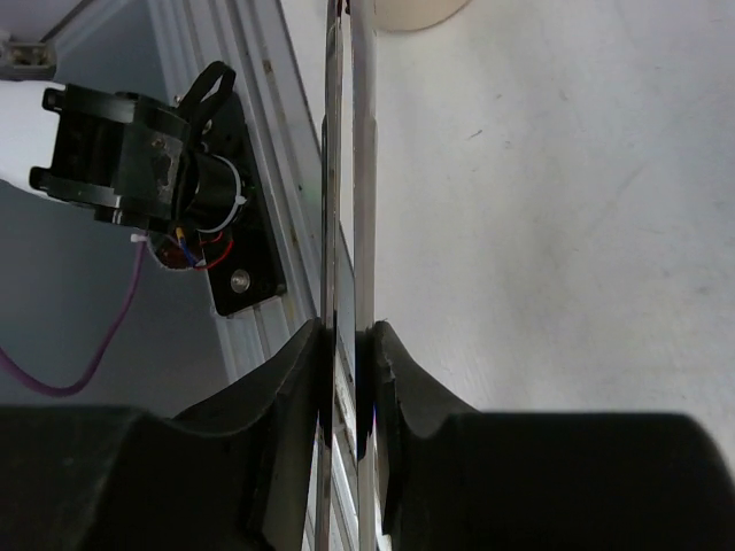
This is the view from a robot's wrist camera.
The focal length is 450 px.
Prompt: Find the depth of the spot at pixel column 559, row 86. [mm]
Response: About 287 millimeters.

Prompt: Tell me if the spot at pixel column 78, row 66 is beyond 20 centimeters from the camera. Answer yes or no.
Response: Yes.

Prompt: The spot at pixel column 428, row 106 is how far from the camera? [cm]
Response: About 32.4 centimeters.

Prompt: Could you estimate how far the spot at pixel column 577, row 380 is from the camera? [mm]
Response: About 270 millimeters.

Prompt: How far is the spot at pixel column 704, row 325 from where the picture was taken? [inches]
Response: About 9.7 inches.

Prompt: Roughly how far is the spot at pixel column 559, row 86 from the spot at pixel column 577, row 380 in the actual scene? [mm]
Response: About 186 millimeters.

